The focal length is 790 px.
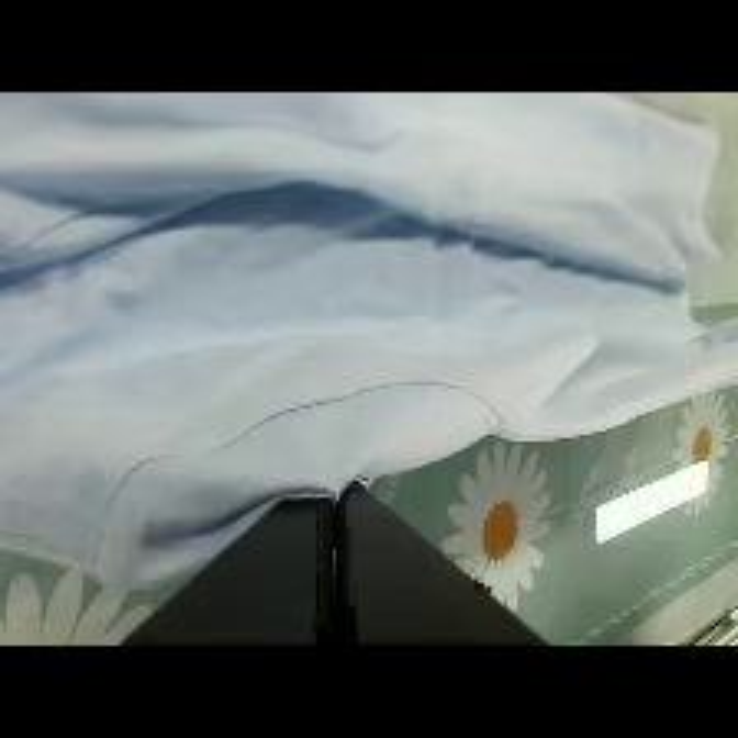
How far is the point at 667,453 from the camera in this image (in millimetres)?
688

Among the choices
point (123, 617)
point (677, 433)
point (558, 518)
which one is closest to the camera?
point (123, 617)

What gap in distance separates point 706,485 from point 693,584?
0.095 metres

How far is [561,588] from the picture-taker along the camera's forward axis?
59.0 centimetres

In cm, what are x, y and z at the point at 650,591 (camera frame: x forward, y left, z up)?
(69.1, -26.8, -18.4)

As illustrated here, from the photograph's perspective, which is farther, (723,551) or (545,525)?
(723,551)

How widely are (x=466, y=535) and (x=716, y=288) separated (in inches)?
14.85

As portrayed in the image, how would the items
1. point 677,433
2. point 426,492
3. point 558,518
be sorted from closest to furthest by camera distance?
point 426,492
point 558,518
point 677,433

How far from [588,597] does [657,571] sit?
0.377 ft

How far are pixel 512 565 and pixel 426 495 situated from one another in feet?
0.366

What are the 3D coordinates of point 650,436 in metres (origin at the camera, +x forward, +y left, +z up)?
(0.666, -0.258, -0.047)

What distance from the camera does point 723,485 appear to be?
0.779m

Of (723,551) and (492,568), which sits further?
(723,551)

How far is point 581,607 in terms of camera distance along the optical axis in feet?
2.008

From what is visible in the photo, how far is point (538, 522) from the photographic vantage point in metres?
0.562

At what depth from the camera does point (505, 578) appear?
0.540m

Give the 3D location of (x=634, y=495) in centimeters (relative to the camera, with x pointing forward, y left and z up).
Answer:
(65.6, -24.1, -9.5)

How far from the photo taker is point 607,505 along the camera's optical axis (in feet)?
2.056

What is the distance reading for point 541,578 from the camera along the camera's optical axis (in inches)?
22.47

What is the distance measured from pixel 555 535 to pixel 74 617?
36.5cm

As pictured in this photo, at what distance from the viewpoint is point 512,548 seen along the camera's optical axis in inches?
21.36

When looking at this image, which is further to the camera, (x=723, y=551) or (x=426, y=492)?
(x=723, y=551)

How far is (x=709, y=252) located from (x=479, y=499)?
0.351 m
